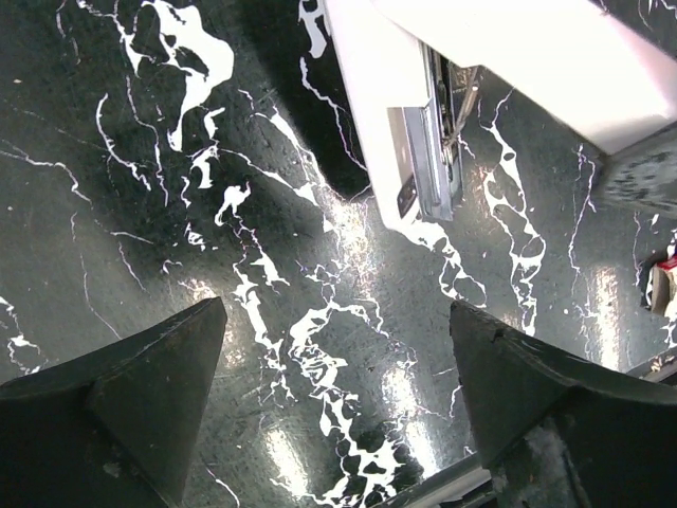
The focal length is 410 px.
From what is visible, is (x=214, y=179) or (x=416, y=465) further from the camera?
(x=416, y=465)

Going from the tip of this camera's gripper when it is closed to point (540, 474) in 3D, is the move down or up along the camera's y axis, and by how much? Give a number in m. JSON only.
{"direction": "down", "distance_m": 0.026}

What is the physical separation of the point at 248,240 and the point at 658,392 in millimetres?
166

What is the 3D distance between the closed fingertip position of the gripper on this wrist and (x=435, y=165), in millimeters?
66

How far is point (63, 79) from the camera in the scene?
0.520ft

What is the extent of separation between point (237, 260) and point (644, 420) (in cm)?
17.3

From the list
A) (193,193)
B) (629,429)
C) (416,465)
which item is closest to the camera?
(629,429)

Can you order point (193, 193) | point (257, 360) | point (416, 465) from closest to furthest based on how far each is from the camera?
point (193, 193) → point (257, 360) → point (416, 465)

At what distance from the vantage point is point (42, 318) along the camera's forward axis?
18.2 centimetres

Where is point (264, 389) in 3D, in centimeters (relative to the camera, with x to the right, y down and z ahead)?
(-4.1, 7.3, 22.7)

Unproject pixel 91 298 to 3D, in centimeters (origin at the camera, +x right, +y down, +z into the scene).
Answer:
(-11.3, 1.9, 18.6)

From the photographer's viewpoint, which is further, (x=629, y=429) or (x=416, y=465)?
(x=416, y=465)

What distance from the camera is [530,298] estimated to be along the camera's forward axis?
0.872ft

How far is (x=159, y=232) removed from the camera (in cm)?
18.6

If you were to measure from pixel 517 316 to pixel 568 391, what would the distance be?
0.682 feet

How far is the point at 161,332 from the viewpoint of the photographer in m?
0.108

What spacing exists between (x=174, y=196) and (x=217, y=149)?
2.8 centimetres

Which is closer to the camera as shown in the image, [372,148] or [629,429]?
[629,429]

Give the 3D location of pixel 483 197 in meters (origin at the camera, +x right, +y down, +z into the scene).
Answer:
(0.081, -0.034, 0.232)

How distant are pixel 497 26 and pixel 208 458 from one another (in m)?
0.241

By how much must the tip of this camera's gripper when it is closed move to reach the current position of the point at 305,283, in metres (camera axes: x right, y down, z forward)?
(-0.016, -0.006, 0.066)

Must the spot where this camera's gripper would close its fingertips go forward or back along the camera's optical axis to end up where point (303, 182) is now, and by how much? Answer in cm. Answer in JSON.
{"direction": "forward", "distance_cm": 5.0}

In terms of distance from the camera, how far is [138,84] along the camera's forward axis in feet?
0.546

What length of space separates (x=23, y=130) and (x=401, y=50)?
0.484 feet

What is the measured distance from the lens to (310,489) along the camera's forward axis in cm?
25.9

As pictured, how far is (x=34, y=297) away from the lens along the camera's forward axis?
17.8 centimetres

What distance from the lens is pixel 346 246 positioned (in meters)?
0.216
